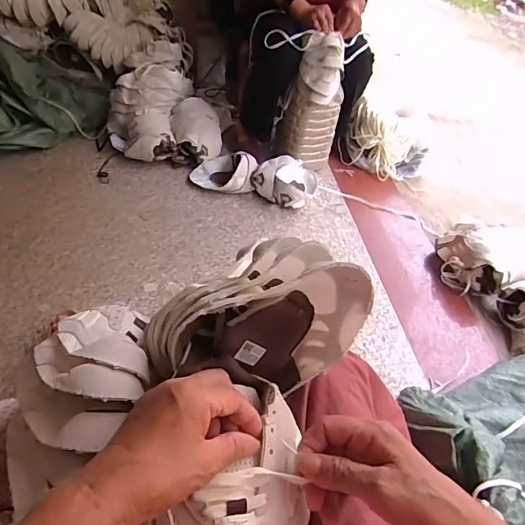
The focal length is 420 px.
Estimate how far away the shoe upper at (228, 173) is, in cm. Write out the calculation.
Opposite edges: (189, 175), (254, 187)
Actual size ≈ 22.6 cm
Size in the image = sqrt((254 - 189)^2 + (187 - 175)^2) = 66 px
Depth = focal length * actual size / size in the image = 420 * 22.6 / 66 = 143.8 cm
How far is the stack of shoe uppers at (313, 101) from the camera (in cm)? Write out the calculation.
Opposite edges: (339, 33), (304, 166)
Actual size ≈ 46.1 cm
Size in the image = sqrt((339 - 304)^2 + (166 - 33)^2) = 138 px
Depth = focal length * actual size / size in the image = 420 * 46.1 / 138 = 140.3 cm
